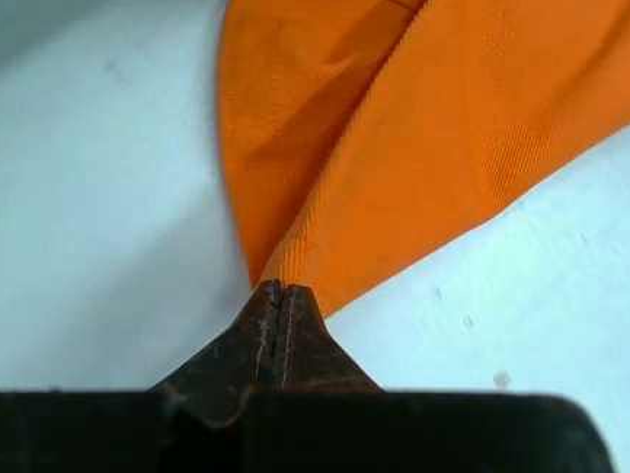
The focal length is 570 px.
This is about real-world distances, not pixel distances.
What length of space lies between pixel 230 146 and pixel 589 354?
0.178m

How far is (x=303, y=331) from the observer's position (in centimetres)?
10.8

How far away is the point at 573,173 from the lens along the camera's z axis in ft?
0.812

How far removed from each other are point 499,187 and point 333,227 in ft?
0.247

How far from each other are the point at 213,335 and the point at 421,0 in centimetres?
15.7

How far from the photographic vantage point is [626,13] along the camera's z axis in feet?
0.791

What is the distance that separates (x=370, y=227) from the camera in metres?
0.216

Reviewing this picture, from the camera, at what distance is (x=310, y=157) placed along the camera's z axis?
217 millimetres

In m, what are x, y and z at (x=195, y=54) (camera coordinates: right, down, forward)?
(-0.046, -0.070, 0.218)

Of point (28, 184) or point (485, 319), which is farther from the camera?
point (485, 319)

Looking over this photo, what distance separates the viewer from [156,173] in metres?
0.217

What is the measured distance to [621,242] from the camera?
9.93 inches

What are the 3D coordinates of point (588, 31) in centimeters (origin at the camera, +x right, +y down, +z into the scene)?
(11.5, -8.6, 23.9)

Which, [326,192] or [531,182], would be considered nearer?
[326,192]

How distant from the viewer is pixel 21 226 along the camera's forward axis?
8.23 inches

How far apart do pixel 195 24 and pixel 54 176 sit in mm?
79
